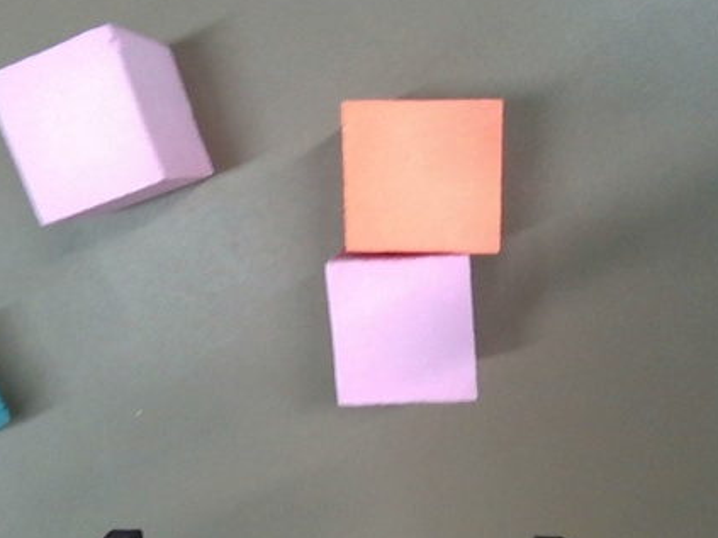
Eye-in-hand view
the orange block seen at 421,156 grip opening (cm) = 6
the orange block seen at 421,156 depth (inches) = 10
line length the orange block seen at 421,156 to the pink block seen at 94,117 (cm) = 13
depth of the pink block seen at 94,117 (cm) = 27
